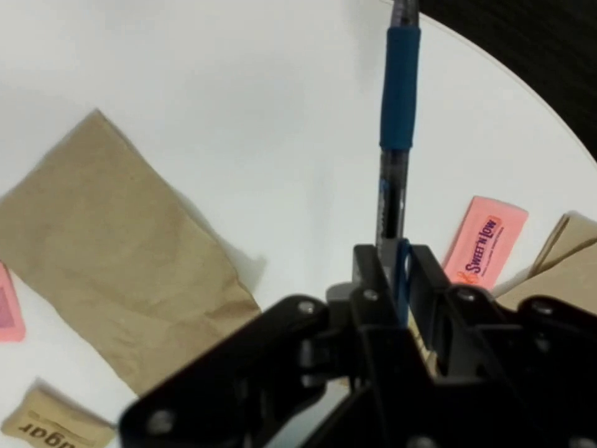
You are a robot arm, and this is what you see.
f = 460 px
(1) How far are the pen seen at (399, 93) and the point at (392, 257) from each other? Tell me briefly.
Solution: It's about 0.059 meters.
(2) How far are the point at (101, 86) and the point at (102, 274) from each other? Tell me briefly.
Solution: It's about 0.108 meters.
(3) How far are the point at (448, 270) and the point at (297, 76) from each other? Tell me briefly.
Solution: It's about 0.145 meters.
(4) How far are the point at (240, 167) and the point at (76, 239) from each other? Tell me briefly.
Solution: It's about 0.106 meters.
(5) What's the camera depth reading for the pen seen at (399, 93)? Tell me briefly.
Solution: 0.157 meters or so.
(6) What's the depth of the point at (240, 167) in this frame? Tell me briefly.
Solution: That's 0.262 meters.
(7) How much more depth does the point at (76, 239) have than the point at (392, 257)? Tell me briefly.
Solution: It's 0.102 meters farther away.
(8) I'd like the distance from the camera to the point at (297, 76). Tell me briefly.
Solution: The point at (297, 76) sits about 0.248 meters away.
